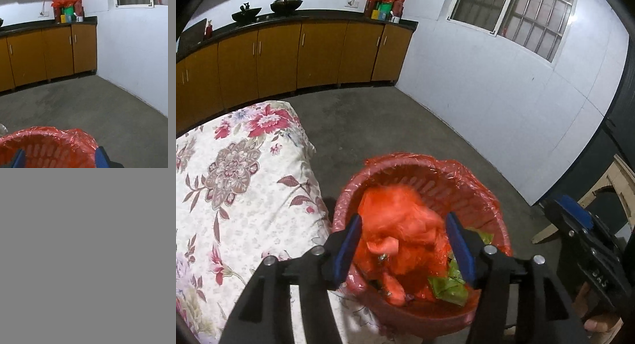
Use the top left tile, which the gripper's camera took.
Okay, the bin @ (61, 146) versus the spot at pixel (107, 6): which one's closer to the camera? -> The bin @ (61, 146)
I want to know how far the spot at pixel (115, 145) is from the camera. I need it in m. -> ~0.95 m
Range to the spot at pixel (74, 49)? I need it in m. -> ~1.95 m
